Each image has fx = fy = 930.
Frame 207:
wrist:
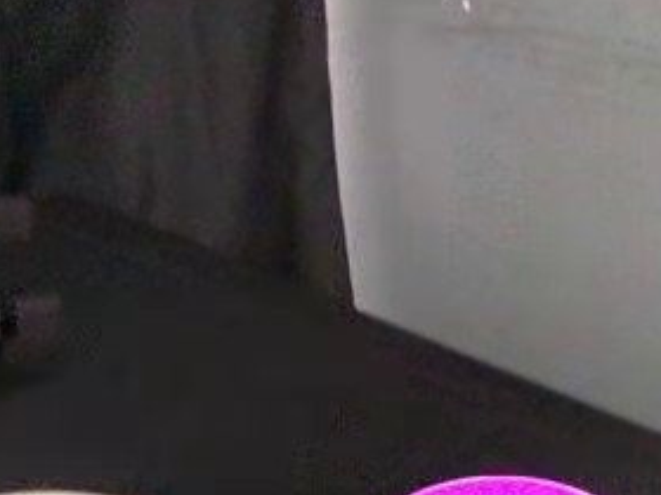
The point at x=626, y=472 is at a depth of 44.3 centimeters.
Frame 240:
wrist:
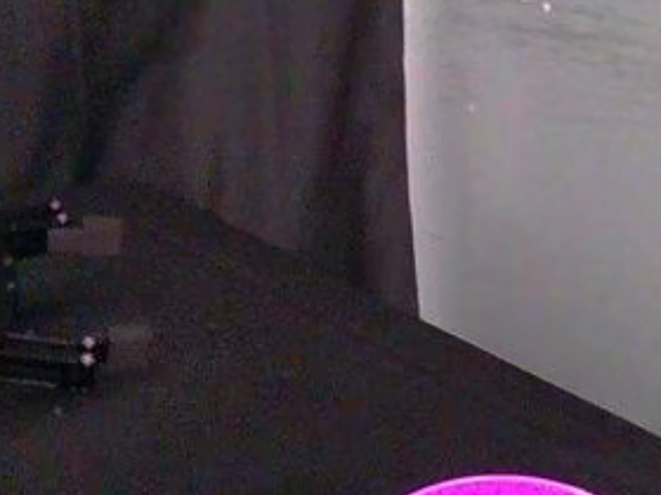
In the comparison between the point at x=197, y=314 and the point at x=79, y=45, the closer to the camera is the point at x=197, y=314.
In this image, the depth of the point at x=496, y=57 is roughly 90.6 centimeters.
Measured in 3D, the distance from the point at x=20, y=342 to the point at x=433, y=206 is 67.9 centimeters.
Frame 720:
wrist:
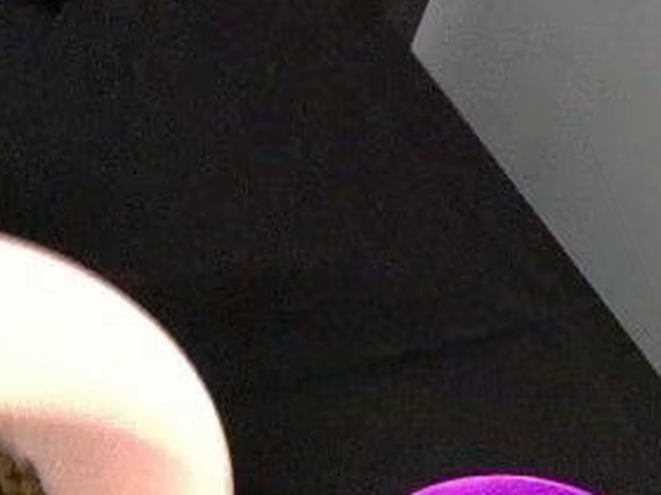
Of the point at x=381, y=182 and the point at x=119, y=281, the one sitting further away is the point at x=381, y=182.
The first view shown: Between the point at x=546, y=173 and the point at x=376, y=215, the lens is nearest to the point at x=546, y=173.
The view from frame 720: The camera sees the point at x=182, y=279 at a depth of 37.1 centimeters.
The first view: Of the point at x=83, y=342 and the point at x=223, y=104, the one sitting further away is the point at x=223, y=104.
